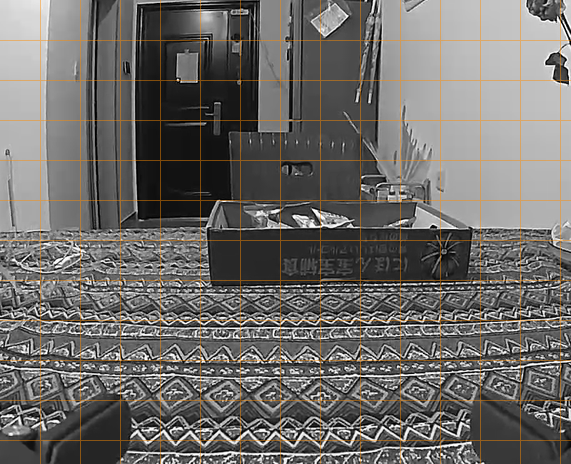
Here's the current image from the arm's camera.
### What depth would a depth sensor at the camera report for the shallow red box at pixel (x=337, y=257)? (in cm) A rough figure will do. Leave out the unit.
63

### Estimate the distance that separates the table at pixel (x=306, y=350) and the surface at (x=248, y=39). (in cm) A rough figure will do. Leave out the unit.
481

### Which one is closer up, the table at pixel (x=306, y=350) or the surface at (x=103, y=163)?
table at pixel (x=306, y=350)

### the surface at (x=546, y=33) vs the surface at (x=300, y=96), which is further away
surface at (x=300, y=96)

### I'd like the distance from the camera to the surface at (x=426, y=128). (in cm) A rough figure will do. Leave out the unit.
240

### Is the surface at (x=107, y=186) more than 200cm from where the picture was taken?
yes

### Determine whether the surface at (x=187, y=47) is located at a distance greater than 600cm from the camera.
no

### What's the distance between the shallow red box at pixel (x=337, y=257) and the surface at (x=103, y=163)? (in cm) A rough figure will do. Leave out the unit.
385

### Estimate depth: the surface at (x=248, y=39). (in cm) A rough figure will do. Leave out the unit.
484

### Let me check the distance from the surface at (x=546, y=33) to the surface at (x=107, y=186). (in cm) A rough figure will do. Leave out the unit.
367

